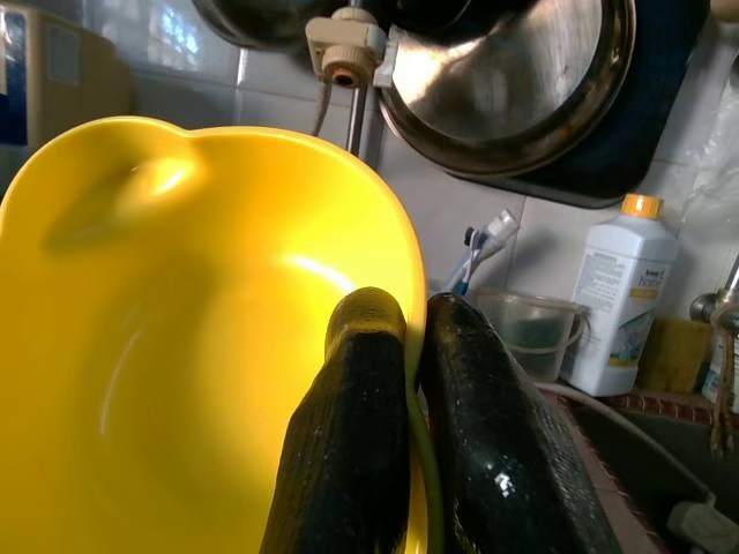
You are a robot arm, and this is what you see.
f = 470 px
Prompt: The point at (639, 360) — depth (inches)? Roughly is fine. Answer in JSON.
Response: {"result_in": 21}

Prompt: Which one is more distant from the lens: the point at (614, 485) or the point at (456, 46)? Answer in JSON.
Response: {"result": "point at (456, 46)"}

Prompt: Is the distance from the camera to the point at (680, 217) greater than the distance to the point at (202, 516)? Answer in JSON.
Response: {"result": true}

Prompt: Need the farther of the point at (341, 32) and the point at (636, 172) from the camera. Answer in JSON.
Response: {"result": "point at (636, 172)"}

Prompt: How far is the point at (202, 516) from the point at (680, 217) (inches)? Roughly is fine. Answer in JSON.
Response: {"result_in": 25}

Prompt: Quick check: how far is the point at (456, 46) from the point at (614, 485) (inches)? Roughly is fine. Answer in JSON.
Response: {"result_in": 17}

